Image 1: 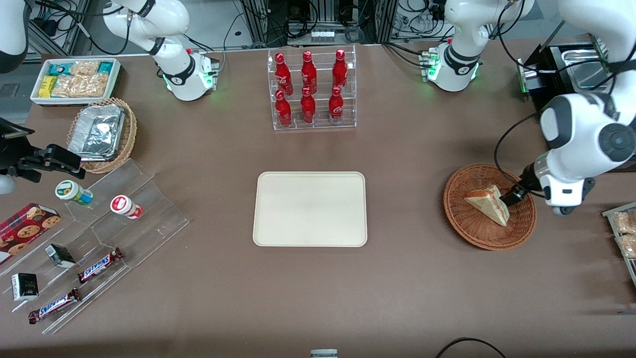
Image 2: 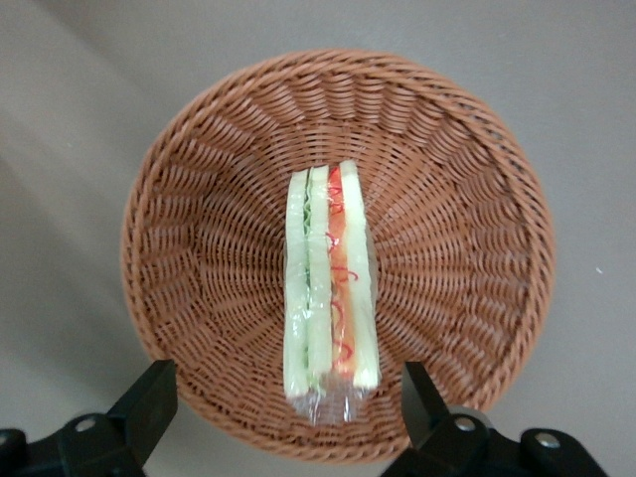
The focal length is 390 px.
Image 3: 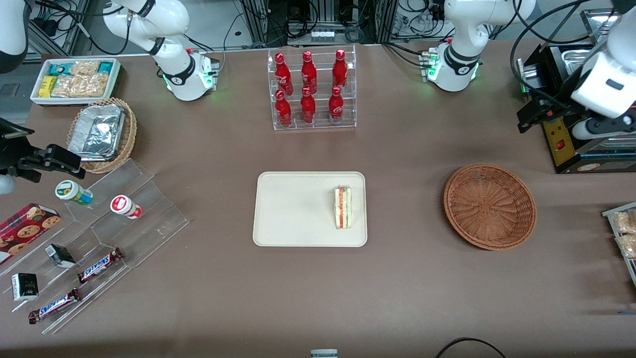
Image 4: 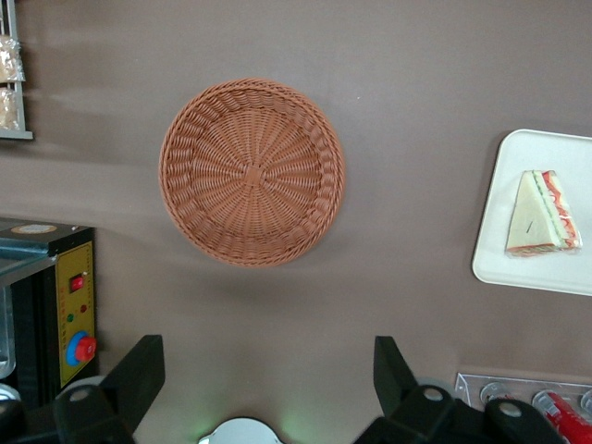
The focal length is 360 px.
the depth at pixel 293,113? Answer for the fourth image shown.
Relative to the camera, pixel 293,113 sits at a depth of 0.561 m.
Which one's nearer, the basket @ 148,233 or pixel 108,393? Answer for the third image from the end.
In the depth comparison of the basket @ 148,233 and pixel 108,393, the closer one is the basket @ 148,233.
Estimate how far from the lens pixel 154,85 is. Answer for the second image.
The camera is separated from pixel 154,85 by 0.291 m.
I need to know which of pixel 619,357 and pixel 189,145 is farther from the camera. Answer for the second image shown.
Out of pixel 619,357 and pixel 189,145, the one further from the camera is pixel 619,357.
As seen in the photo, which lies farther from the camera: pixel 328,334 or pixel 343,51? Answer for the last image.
Out of pixel 328,334 and pixel 343,51, the one further from the camera is pixel 328,334.
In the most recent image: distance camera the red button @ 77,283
The camera sees the red button @ 77,283 at a depth of 0.596 m.
